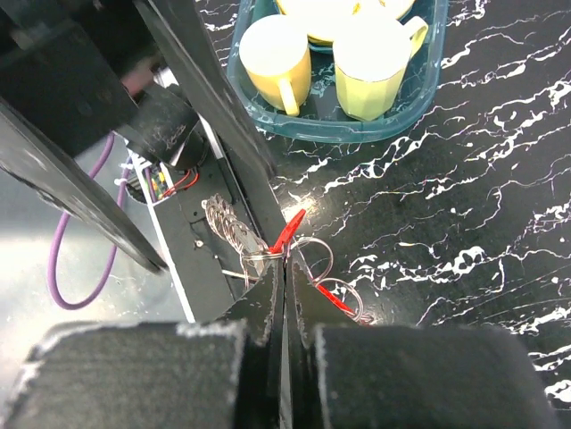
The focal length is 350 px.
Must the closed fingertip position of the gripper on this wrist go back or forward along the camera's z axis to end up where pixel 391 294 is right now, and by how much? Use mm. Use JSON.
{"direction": "forward", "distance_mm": 278}

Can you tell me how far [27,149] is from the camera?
11.4 cm

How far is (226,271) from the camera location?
0.460m

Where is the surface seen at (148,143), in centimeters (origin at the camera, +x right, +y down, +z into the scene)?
(-15.0, -8.0, 37.0)

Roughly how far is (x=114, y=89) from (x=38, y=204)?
0.484 m

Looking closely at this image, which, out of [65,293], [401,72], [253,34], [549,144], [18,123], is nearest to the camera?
[18,123]

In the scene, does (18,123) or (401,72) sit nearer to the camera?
(18,123)

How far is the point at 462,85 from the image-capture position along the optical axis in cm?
46.5

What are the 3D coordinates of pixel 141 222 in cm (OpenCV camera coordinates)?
(-21.0, 0.5, 49.7)

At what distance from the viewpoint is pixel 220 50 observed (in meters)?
0.533

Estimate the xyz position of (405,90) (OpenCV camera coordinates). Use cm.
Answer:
(14.2, -15.6, 42.5)

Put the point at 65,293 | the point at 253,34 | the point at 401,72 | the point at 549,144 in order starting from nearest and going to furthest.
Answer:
1. the point at 401,72
2. the point at 253,34
3. the point at 549,144
4. the point at 65,293

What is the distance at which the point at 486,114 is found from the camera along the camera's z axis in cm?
45.2

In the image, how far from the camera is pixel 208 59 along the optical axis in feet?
0.402

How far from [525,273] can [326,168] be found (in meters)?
0.272

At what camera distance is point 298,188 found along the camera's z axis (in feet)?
1.549

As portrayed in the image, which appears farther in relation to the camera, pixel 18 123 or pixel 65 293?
pixel 65 293

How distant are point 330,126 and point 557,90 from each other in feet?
1.015

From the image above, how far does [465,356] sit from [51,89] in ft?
0.539

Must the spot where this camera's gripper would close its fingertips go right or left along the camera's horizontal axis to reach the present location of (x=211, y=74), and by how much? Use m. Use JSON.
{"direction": "left", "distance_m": 0.025}

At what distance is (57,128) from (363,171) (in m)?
0.375

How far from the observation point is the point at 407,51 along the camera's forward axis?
0.361 metres

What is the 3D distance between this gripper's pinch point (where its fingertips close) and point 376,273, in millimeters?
310

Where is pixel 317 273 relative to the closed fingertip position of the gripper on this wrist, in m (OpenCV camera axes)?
(0.038, 0.051, 0.297)

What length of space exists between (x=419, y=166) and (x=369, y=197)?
0.076m

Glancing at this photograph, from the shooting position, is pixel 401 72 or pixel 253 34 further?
pixel 253 34

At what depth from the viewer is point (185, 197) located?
484 mm
